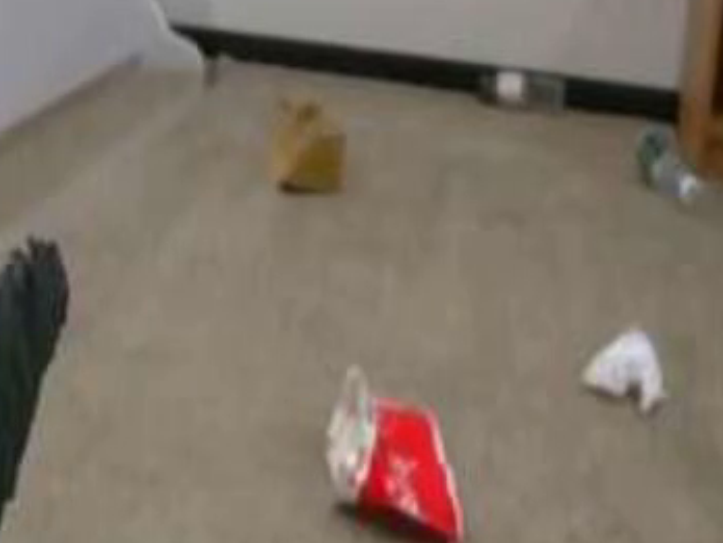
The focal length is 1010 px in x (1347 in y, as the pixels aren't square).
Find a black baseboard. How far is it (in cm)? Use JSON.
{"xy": [595, 96], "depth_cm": 200.5}
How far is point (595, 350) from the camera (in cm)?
111.9
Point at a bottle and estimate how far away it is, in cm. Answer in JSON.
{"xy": [663, 169], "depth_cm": 160.3}
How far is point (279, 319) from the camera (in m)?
1.127
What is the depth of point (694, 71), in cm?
176.8
